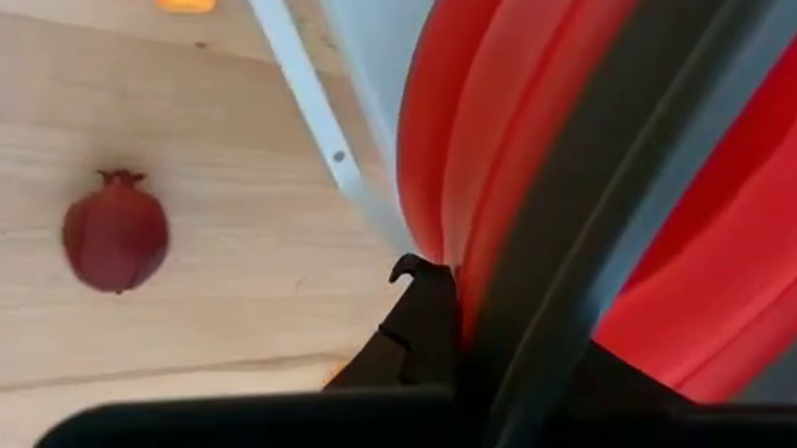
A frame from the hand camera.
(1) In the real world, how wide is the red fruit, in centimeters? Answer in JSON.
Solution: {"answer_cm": 4.4}
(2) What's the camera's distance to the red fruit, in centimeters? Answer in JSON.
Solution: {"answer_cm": 24.4}
